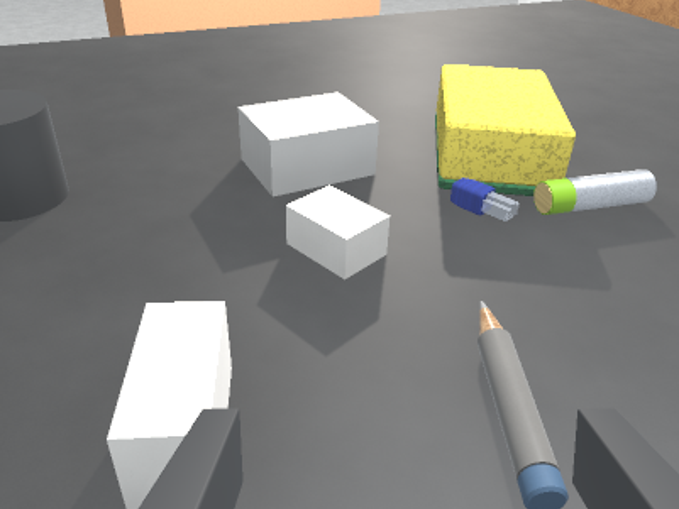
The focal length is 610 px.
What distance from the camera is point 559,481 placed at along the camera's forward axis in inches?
6.98

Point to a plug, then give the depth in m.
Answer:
(481, 200), 0.314 m

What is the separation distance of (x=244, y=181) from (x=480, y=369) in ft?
0.588

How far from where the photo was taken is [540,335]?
0.807 ft

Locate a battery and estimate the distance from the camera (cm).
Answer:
(595,191), 31.8 cm

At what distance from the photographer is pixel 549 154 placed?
324mm

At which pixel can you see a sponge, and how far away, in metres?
[500, 129], 0.320 metres

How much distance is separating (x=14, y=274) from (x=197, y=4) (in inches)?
57.02

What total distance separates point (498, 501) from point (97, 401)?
0.137 metres

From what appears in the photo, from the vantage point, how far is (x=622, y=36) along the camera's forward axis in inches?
24.90

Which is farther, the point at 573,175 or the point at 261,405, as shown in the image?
the point at 573,175

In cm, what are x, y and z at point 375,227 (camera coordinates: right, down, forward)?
(1.6, -1.2, 27.2)

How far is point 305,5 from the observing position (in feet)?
5.457

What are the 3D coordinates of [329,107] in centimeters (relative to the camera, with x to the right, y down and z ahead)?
(-0.6, -8.6, 35.3)

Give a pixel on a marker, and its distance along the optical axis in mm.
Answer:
(520, 420), 194 mm

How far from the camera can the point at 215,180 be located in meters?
0.346

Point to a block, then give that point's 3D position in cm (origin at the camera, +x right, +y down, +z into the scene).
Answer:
[337, 230], at (-0.1, -1.0, 26.6)

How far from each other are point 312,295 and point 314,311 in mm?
11

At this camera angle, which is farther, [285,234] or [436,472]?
[285,234]

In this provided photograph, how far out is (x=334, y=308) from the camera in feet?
0.841

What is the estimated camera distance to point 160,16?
152.2cm
